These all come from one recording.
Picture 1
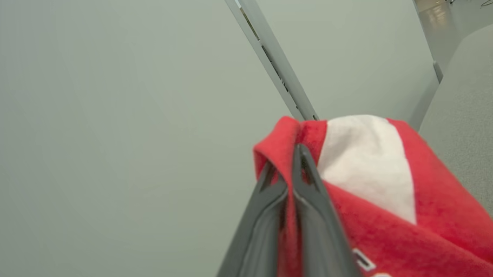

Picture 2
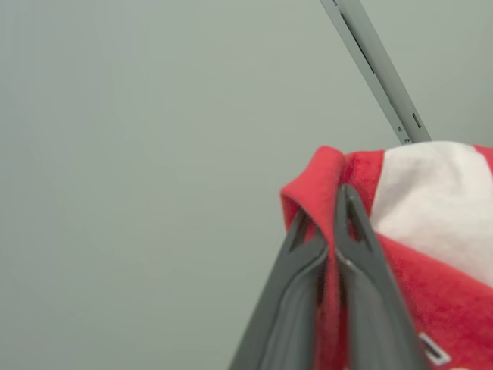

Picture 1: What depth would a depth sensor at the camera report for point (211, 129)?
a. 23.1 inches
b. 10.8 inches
a
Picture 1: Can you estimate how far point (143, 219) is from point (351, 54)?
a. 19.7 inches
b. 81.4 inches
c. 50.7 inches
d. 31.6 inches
d
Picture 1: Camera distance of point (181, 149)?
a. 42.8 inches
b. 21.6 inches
b
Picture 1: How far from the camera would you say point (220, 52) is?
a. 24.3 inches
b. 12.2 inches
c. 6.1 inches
a
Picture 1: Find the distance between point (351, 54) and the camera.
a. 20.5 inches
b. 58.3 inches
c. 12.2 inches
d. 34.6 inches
d
